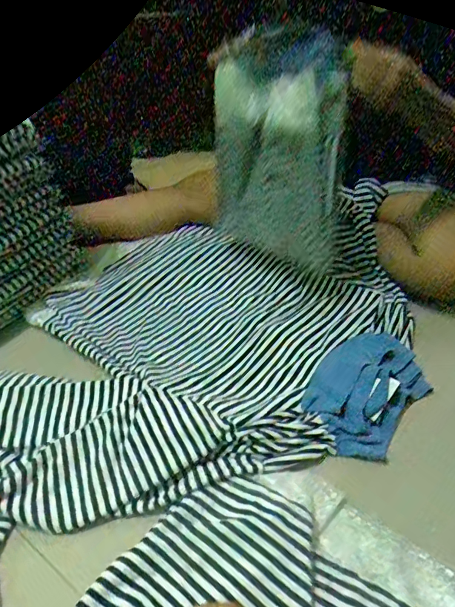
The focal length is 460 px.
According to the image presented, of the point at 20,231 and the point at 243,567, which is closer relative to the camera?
the point at 243,567

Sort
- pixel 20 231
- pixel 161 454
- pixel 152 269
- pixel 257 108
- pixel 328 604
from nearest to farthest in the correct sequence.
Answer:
pixel 328 604
pixel 161 454
pixel 257 108
pixel 20 231
pixel 152 269

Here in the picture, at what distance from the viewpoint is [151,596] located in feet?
1.559

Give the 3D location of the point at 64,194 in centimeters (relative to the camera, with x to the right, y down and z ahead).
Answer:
(-28.7, -19.3, 81.7)

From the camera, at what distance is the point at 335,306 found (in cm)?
80.8

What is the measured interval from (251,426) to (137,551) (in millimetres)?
193

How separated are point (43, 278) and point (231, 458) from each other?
49.0 centimetres

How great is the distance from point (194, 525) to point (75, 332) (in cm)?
39.1

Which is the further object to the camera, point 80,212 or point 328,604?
point 80,212

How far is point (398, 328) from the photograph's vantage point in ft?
2.481

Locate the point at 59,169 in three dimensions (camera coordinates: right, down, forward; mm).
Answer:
(-286, -228, 791)

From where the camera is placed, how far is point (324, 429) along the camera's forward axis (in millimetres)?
604

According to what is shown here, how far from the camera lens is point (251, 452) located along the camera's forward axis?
0.583 meters

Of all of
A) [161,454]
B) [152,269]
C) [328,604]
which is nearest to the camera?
[328,604]

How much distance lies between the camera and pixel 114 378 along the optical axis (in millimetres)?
692

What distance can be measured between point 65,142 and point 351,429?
0.642m

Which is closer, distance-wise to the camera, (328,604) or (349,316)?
(328,604)

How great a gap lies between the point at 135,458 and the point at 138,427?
41mm

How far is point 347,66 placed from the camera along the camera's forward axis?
57.8cm

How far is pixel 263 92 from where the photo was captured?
0.696 metres

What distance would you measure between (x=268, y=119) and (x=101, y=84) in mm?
288

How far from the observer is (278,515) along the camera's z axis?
510 mm

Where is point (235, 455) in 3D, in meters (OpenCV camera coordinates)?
(0.010, 0.192, 0.580)
